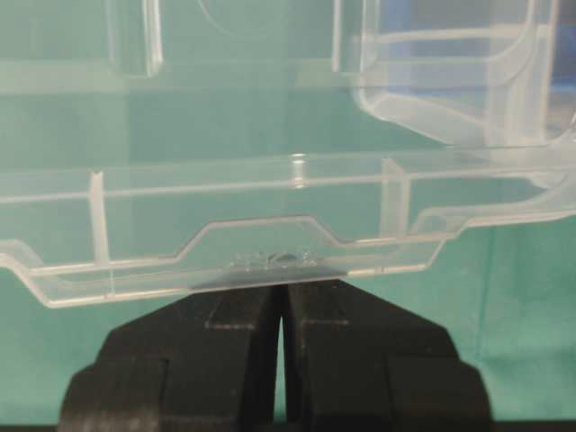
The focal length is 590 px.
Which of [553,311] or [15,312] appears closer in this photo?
[15,312]

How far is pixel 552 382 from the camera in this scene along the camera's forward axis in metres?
0.453

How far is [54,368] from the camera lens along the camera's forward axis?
14.47 inches

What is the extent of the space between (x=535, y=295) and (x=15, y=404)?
36.4 centimetres

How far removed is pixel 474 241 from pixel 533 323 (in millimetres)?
87

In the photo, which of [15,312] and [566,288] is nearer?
[15,312]

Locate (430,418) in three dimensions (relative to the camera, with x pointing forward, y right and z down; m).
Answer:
(0.071, 0.018, 0.024)

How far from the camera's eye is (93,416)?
2.77 inches

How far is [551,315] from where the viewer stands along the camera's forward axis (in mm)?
436

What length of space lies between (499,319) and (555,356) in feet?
0.206

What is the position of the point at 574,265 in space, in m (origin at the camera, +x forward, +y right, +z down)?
(0.428, 0.212, 0.030)

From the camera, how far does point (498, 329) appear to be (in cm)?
42.9

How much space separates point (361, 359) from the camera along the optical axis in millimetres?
81

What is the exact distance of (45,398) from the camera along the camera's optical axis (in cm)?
37.1

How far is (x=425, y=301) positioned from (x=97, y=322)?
0.219m

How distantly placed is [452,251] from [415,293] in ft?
0.126

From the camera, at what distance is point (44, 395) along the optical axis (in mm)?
371

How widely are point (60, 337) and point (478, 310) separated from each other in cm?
28.4

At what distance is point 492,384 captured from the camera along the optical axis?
0.440m

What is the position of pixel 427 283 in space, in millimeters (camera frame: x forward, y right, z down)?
(405, 98, 42)
